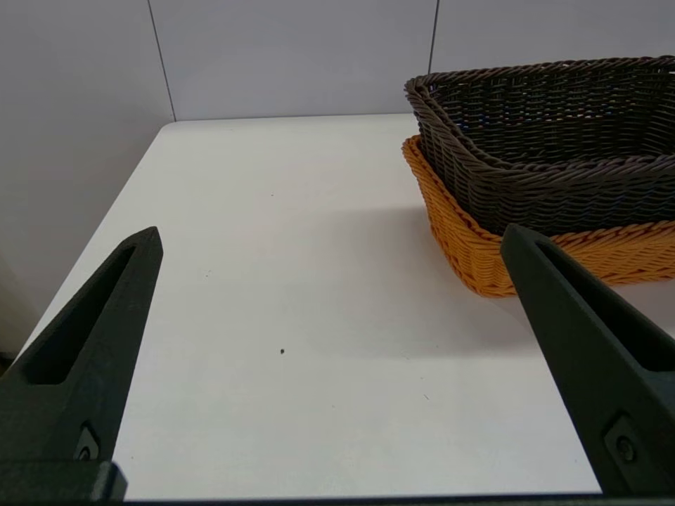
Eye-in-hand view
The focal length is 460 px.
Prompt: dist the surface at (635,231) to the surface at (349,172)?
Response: 12.5 inches

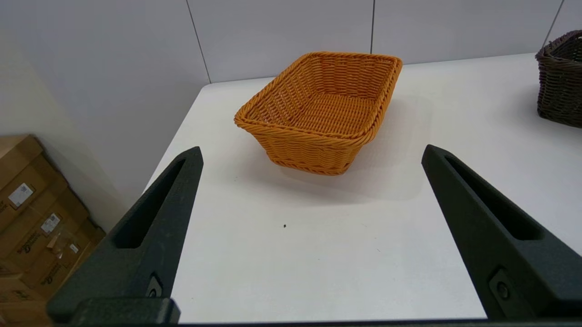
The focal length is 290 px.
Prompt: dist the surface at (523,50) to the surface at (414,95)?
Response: 13.2 inches

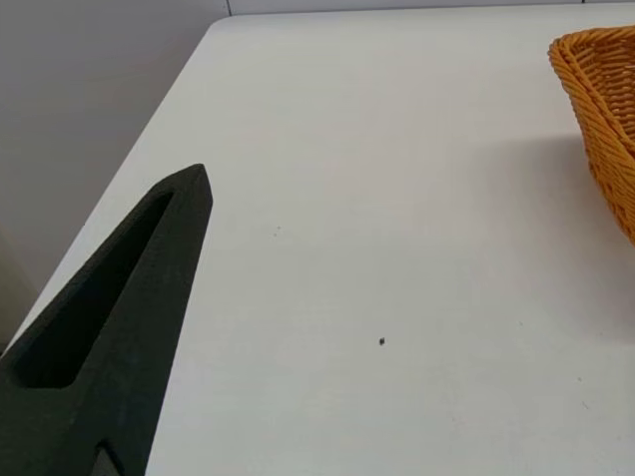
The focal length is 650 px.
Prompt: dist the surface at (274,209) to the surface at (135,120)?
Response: 17.9 inches

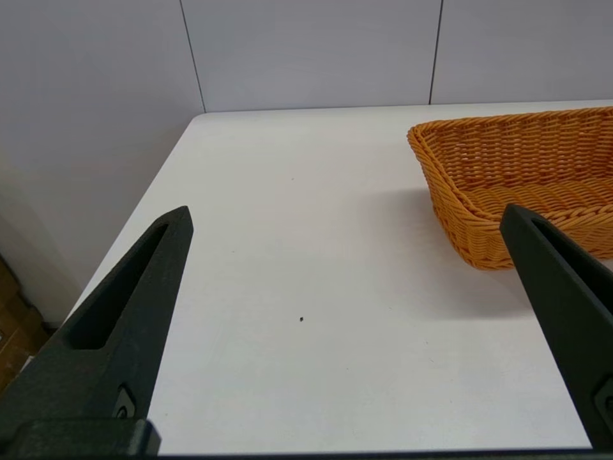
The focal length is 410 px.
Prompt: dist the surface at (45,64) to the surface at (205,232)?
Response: 18.7 inches

